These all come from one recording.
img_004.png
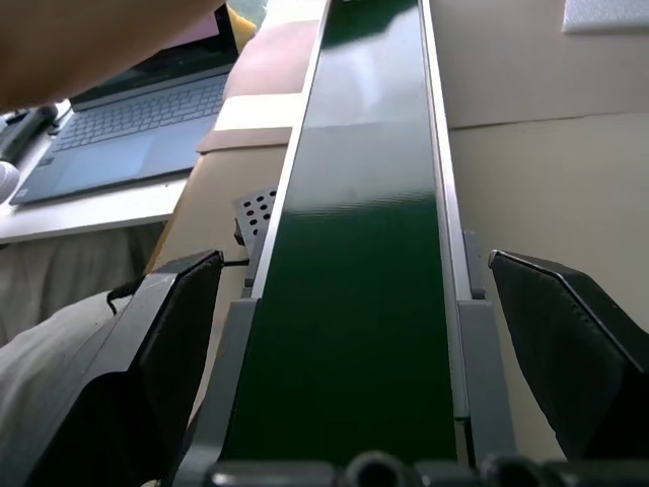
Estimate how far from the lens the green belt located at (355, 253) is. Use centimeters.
15.5 centimeters

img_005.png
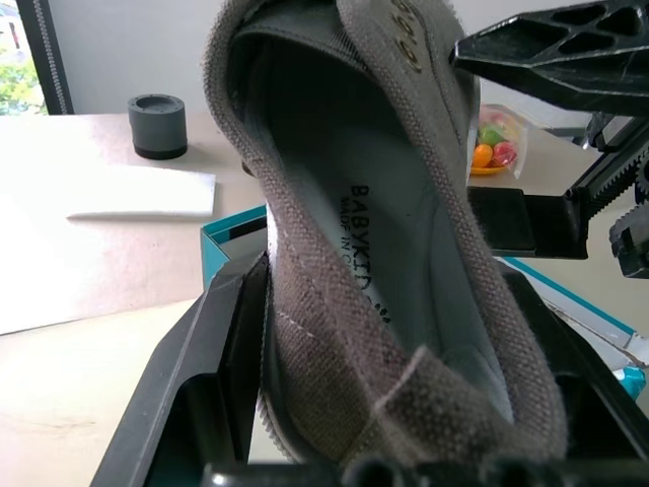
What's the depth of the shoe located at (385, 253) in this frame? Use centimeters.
9.6 centimeters

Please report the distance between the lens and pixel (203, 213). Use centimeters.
39.4 centimeters

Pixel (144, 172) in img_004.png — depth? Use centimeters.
44.9 centimeters

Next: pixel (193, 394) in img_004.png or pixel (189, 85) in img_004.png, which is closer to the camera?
pixel (193, 394) in img_004.png

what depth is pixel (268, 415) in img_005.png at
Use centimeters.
7.3 centimeters

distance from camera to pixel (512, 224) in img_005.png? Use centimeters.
14.7 centimeters

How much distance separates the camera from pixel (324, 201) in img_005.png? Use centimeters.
9.6 centimeters

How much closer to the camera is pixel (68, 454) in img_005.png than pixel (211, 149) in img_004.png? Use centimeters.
13.1 centimeters

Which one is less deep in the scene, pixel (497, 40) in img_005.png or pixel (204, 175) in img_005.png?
pixel (497, 40) in img_005.png

